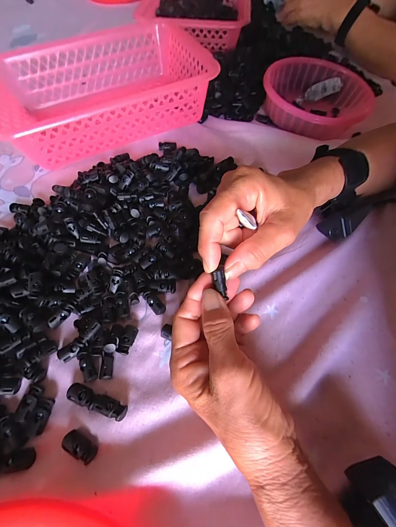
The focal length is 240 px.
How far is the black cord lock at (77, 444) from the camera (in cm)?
19.4
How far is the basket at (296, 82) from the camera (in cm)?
40.4
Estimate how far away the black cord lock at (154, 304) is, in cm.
25.4
